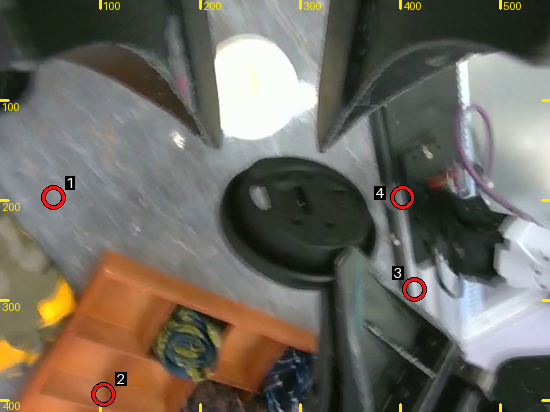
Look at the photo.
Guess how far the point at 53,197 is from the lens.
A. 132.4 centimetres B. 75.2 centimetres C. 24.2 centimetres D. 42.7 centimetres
D

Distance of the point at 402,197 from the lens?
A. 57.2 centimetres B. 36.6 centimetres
A

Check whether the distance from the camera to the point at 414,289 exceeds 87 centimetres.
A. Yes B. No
B

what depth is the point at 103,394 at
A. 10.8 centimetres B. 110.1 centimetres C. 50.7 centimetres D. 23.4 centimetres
C

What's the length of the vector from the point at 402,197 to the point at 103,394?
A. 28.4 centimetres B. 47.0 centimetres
B

